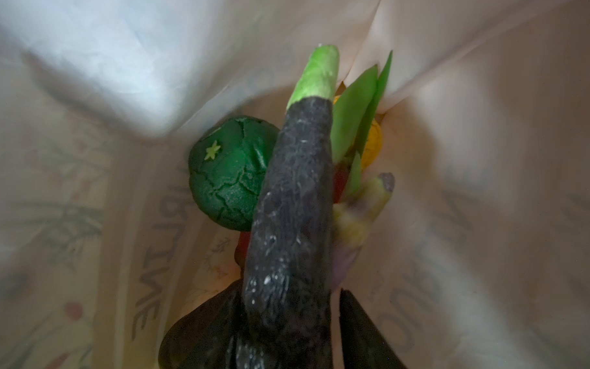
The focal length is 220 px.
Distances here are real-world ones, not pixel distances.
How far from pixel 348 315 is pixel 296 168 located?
0.178 feet

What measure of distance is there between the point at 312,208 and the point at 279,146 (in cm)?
3.0

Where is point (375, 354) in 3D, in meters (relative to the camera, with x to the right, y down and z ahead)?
(0.023, 0.046, 0.065)

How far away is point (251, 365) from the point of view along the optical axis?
0.072 meters

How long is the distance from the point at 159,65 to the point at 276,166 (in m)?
0.053

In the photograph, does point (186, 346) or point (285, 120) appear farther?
point (186, 346)

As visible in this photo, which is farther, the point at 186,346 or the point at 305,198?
the point at 186,346

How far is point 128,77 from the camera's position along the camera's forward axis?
72 mm

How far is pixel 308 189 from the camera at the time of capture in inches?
3.33

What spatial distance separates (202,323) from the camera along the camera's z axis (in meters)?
0.121

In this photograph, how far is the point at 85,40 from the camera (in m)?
0.066

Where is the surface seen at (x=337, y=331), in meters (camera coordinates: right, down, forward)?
(0.018, 0.058, 0.094)

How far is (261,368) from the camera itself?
2.80 inches

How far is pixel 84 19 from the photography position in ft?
0.211

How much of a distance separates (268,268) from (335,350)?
0.051m

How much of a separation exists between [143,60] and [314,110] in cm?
6.5

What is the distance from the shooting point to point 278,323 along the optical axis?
71mm

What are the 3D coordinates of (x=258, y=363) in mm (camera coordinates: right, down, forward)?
(-12, 55, 72)

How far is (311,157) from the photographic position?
0.291 ft

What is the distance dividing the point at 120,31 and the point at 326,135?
0.078m
